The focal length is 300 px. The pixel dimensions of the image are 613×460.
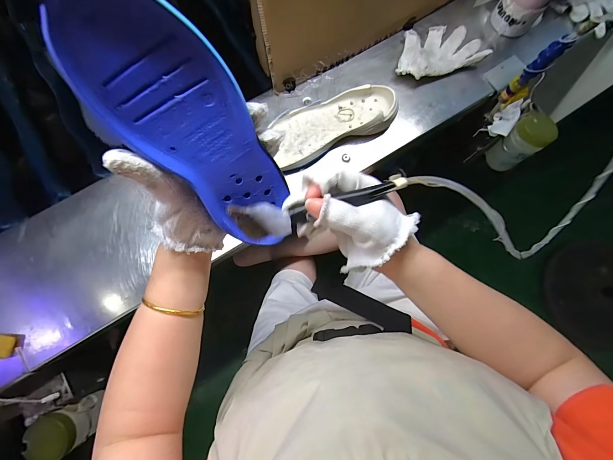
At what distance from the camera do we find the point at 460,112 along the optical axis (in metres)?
0.589

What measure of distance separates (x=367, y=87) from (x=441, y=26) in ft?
0.772

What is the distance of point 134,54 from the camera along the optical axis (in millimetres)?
196

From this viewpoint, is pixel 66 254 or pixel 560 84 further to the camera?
pixel 560 84

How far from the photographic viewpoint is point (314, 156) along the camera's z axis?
1.763 ft

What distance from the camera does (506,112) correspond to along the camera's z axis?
64.3 centimetres

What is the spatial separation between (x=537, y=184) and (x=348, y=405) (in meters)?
1.271

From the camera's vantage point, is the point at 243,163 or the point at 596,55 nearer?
the point at 243,163

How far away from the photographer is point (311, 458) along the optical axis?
17.7cm

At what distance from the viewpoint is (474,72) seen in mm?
624

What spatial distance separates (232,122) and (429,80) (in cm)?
50.3

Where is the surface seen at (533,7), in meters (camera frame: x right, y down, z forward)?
(0.428, -0.418, 0.565)

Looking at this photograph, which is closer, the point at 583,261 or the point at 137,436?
the point at 137,436

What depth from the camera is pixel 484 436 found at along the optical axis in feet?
0.610

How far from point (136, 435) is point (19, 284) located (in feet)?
1.439

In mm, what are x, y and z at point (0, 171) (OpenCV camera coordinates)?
(-631, -121, 619)

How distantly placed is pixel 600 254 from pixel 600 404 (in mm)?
1402

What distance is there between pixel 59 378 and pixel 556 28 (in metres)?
1.229

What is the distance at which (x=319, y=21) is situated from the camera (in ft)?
1.671

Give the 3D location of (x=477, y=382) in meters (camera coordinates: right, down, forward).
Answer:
(0.127, 0.114, 0.223)

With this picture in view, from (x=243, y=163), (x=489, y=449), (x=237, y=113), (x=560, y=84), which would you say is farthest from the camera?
(x=560, y=84)

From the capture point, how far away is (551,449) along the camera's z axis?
0.174 metres

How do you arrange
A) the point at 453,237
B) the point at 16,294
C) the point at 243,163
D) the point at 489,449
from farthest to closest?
1. the point at 453,237
2. the point at 16,294
3. the point at 243,163
4. the point at 489,449
